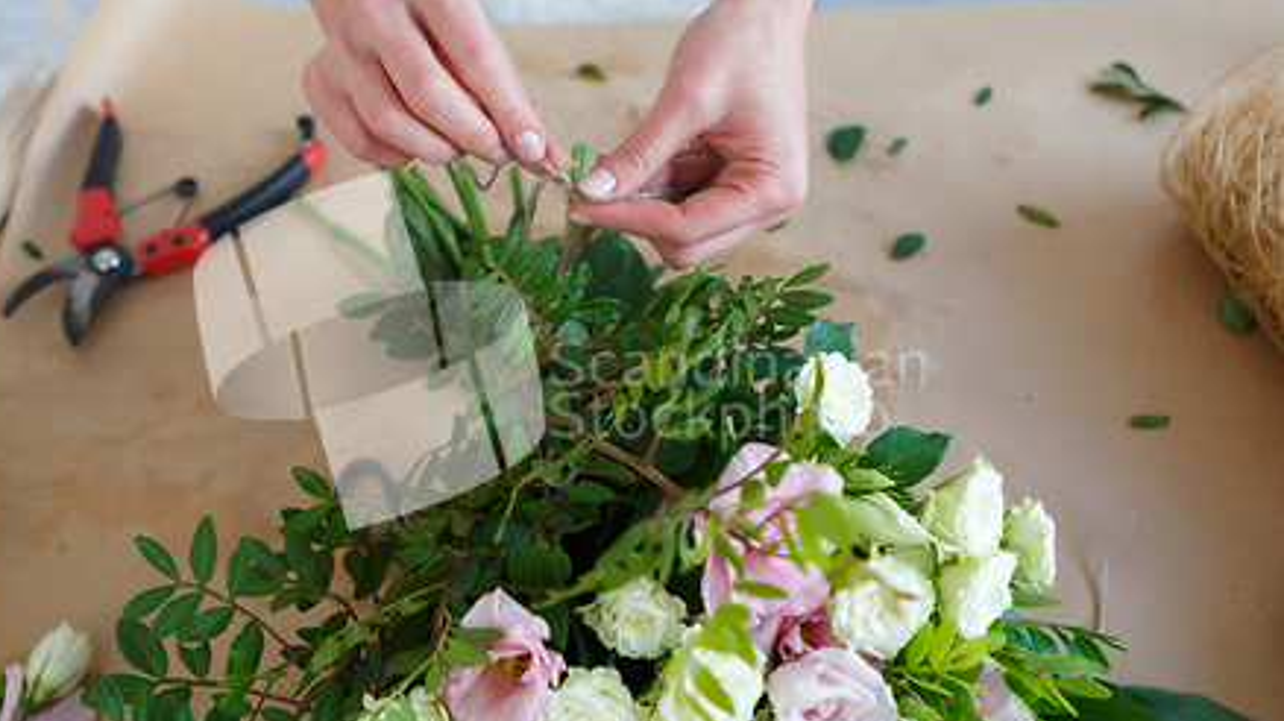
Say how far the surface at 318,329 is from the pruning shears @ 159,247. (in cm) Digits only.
12.9
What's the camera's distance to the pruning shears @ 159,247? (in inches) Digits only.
34.6
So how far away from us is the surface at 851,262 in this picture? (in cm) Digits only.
87.6
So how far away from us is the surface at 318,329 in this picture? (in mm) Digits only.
813
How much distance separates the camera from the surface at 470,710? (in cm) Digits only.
57.7
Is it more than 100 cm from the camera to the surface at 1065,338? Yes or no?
no
